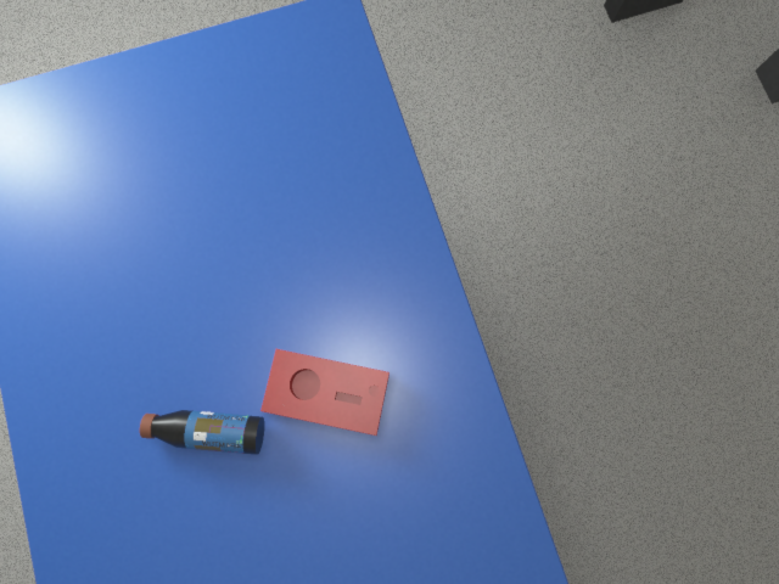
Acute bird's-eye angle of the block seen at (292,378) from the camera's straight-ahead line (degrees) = 78 degrees
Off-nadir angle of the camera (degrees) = 12 degrees
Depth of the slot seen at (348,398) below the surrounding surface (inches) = 0.5 in
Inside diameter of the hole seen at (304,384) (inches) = 1.5 in
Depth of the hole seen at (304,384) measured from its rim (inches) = 0.9 in
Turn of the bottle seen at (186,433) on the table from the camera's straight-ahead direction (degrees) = 85 degrees
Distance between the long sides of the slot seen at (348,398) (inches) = 0.4 in
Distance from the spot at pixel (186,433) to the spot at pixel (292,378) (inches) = 5.5 in
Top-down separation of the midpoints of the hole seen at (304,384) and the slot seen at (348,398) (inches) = 2.2 in
